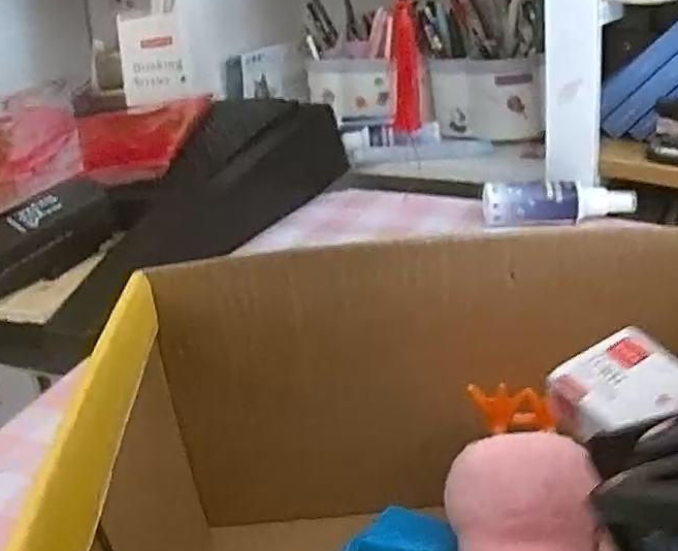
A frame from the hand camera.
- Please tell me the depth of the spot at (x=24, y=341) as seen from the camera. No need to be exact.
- Somewhere near 53 centimeters.
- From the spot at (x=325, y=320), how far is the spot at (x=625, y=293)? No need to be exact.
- Looks like 11 centimeters.
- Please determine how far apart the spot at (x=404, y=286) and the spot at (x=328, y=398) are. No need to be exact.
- They're about 5 centimeters apart.
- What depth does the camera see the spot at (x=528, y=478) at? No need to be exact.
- 23 centimeters from the camera.
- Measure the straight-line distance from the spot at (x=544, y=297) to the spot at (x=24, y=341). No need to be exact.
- About 40 centimeters, straight-line.
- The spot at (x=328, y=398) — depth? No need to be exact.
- Somewhere near 28 centimeters.
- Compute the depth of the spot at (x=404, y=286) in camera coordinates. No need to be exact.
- It's roughly 27 centimeters from the lens.
